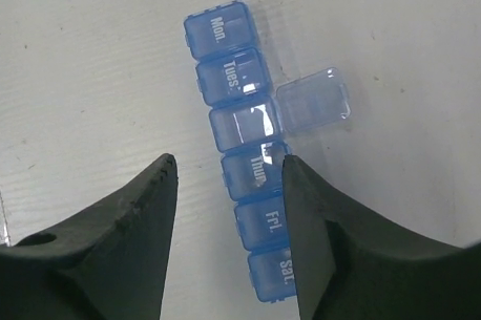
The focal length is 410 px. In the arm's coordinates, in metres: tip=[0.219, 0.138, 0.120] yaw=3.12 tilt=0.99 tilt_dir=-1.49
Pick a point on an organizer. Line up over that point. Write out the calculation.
Organizer: pixel (251, 121)
Going straight down, the gripper lands at: (254, 162)
Gap right in the image ≈ -0.003 m
Gap up in the image ≈ 0.024 m
Image right, in the arm's axes = (cos(yaw), sin(yaw)) = (cos(3.12), sin(3.12)) = (-1.000, 0.022)
Image up, in the arm's axes = (-sin(yaw), cos(yaw)) = (-0.022, -1.000)
Move = gap right × image right + gap up × image up = -0.003 × (-1.000, 0.022) + 0.024 × (-0.022, -1.000) = (0.002, -0.024) m
Target = tip + move = (0.219, 0.138) + (0.002, -0.024) = (0.221, 0.114) m
Distance to move = √(0.002² + (-0.024)²) = 0.024 m
Lined up to begin with (within 0.02 m)? 0.024 ≥ 0.02, so no
